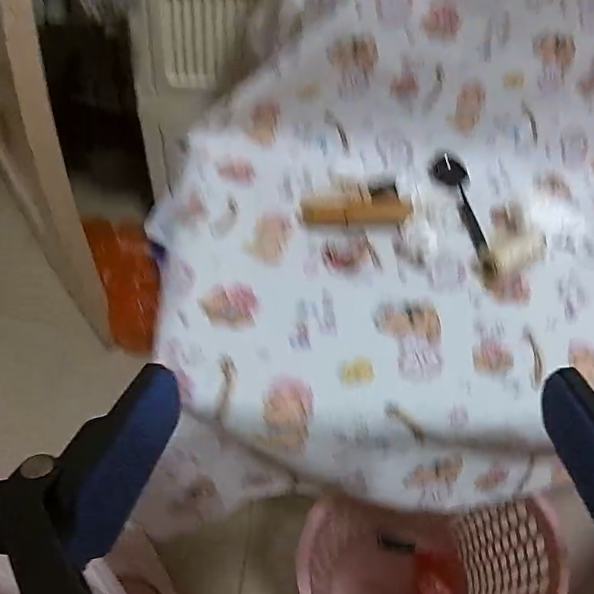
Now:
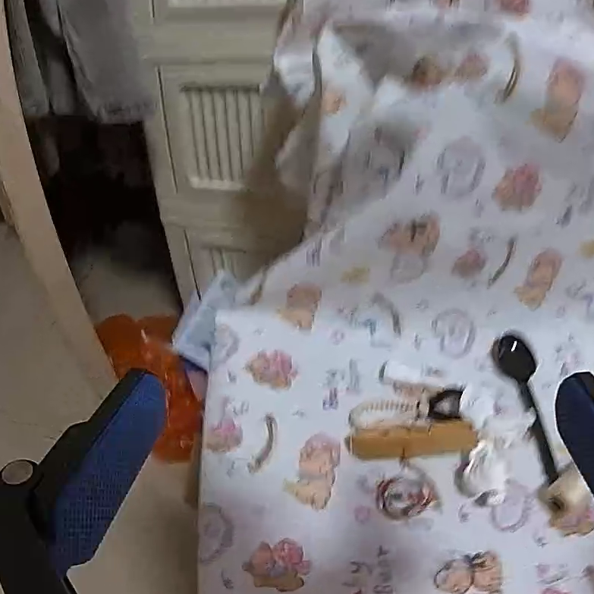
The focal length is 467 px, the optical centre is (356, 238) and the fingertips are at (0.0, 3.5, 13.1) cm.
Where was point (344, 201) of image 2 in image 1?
[300, 35]
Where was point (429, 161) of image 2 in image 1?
out of view
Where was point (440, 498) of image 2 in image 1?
[380, 258]
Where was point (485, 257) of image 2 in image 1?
[418, 82]
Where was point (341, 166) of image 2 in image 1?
[300, 13]
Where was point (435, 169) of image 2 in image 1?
out of view
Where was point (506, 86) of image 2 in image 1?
out of view
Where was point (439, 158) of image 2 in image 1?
out of view
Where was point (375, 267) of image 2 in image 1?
[325, 85]
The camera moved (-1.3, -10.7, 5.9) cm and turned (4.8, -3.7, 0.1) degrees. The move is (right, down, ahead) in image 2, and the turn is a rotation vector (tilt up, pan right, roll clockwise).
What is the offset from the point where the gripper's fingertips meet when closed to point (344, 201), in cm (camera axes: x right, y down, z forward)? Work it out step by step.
Same point in image 1: (300, 35)
Lens distortion: too large to triangulate
Estimated depth ~ 30.7 cm
Right of the camera = (x - centre x) * depth / focal length = (344 - 356) * 30.7 / 467 = -0.8 cm
Down from the camera = (y - centre y) * depth / focal length = (201 - 238) * 30.7 / 467 = -2.4 cm
From the fingertips = (right, down, depth) - fingertips = (-0.8, -2.4, 30.7) - (0.0, 3.5, 13.1) = (-0.8, -5.9, 17.6) cm
Between the fingers? no
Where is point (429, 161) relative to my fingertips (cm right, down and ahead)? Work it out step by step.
Same point in image 1: out of view, so can't triangulate
Estimated depth ~ 24.9 cm
Right of the camera = (x - centre x) * depth / focal length = (429 - 356) * 24.9 / 467 = 3.9 cm
Down from the camera = (y - centre y) * depth / focal length = (161 - 238) * 24.9 / 467 = -4.1 cm
From the fingertips = (right, down, depth) - fingertips = (3.9, -4.1, 24.9) - (0.0, 3.5, 13.1) = (3.9, -7.6, 11.8) cm
Between the fingers? no
